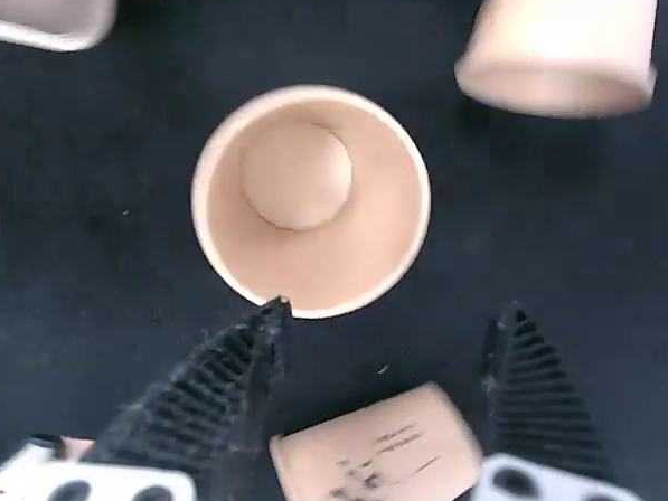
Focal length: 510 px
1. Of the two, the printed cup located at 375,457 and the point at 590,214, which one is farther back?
point at 590,214
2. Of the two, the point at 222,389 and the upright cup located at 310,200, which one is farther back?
upright cup located at 310,200
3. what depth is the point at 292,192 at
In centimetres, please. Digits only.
25.2
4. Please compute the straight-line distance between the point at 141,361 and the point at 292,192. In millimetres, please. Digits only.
118
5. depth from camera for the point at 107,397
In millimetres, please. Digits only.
265
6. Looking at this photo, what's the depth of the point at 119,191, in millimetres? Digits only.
243
